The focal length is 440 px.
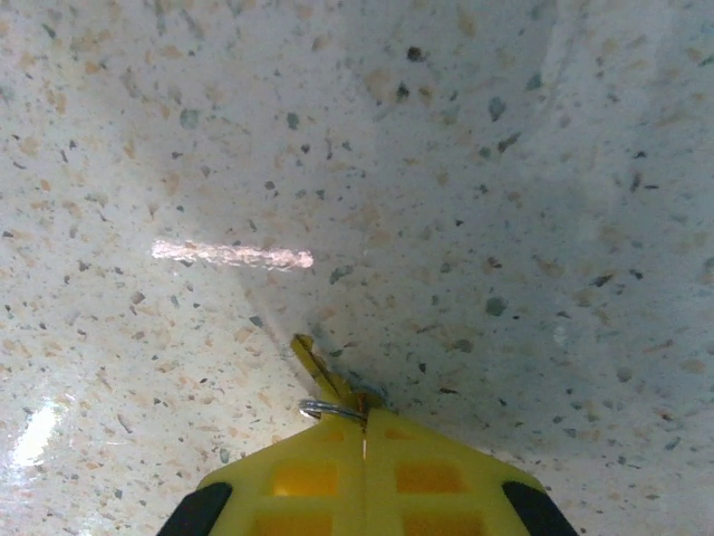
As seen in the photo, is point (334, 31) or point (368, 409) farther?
point (368, 409)

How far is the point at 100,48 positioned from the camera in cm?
7.0

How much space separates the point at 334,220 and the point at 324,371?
1.30 inches

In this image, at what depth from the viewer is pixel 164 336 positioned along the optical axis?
0.313 ft

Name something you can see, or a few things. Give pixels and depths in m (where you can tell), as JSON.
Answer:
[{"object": "small wire ring", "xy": [330, 410]}, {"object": "key", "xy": [315, 363], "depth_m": 0.090}]

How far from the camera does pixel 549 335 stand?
80mm

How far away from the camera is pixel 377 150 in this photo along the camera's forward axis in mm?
70

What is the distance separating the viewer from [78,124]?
0.251 ft

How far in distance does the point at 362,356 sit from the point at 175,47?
0.064 m

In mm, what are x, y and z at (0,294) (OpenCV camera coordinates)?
(-81, 5, 98)

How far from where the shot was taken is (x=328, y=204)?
0.076 m

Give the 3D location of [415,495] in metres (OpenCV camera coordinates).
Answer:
(0.008, 0.031, 0.061)

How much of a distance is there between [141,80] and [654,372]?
10.4cm

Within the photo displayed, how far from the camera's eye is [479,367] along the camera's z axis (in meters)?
0.086

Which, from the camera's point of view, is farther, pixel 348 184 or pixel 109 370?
pixel 109 370

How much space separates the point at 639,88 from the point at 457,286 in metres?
0.040

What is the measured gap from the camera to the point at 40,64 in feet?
0.239

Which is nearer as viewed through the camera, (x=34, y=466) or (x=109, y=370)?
(x=109, y=370)
